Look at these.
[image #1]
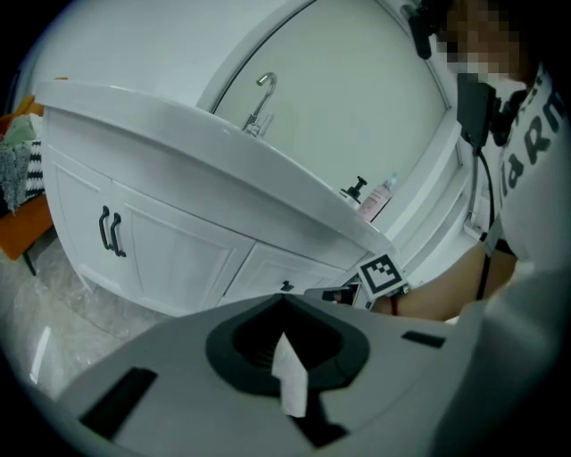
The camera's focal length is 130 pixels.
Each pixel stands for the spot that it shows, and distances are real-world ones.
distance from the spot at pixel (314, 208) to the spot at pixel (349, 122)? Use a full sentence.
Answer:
The estimated distance from the spot at pixel (349, 122) to the spot at pixel (314, 208) is 37.0 in.
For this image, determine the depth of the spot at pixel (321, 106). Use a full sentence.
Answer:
The camera depth at the spot at pixel (321, 106) is 24.7 in.
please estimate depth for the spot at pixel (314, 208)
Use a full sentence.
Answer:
In this image, the depth of the spot at pixel (314, 208) is roughly 7.3 in.
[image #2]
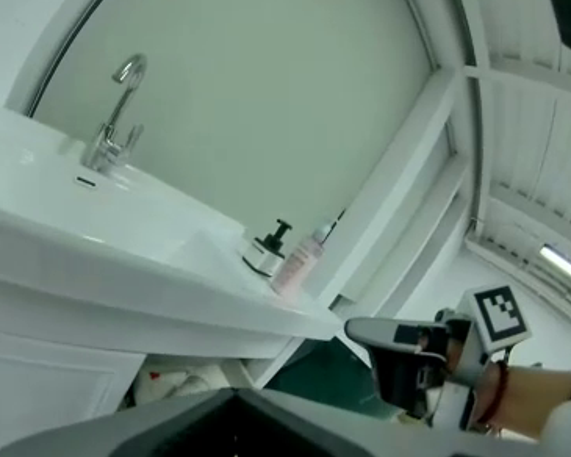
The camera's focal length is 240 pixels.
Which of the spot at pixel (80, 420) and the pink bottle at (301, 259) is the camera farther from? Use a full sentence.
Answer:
Of the spot at pixel (80, 420) and the pink bottle at (301, 259), the more remote from the camera is the pink bottle at (301, 259).
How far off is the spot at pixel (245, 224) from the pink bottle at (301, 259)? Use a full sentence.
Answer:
The distance of the pink bottle at (301, 259) from the spot at pixel (245, 224) is about 27.3 in.
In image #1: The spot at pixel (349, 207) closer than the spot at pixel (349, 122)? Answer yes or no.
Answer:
yes
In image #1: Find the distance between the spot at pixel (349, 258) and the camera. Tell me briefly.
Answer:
The spot at pixel (349, 258) sits 13.4 in from the camera.
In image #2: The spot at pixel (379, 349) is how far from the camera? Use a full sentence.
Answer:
The range from the camera to the spot at pixel (379, 349) is 8.9 in.
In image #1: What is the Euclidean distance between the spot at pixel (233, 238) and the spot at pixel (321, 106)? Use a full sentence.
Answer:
The actual distance between the spot at pixel (233, 238) and the spot at pixel (321, 106) is close to 35.9 in.
